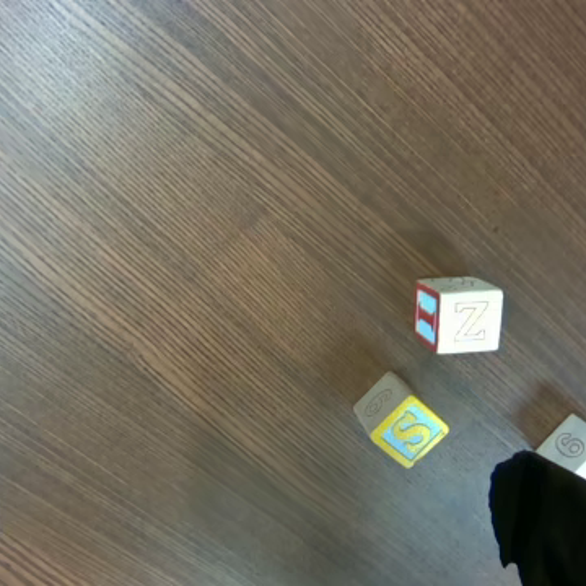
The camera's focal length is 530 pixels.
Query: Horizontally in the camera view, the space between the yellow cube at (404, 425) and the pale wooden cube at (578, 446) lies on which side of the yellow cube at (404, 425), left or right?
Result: right
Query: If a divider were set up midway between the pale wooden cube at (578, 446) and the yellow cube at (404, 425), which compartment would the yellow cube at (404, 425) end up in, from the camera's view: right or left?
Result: left
